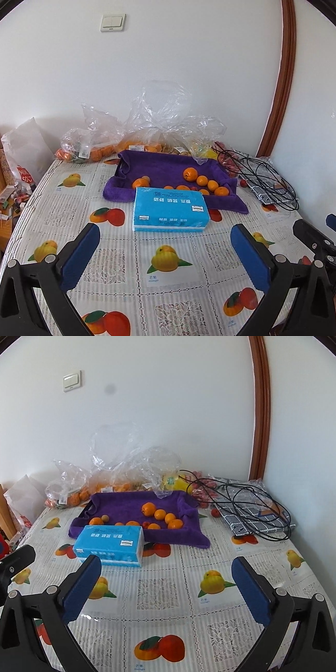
[INFO] the checked cloth seen at (254, 509)–the small brownish fruit seen at (105, 517) distance: 486 mm.
[INFO] the checked cloth seen at (254, 509) observed depth: 484 mm.
[INFO] estimated depth of point (110, 420): 549 mm.
[INFO] extra camera distance the loose red fruit seen at (215, 512) compared to the blue tissue pack seen at (111, 544): 167 mm.
[INFO] the small brownish fruit seen at (105, 517) camera depth: 455 mm.
[INFO] point (157, 556) or the purple towel seen at (122, 504) nearer camera: Point (157, 556).
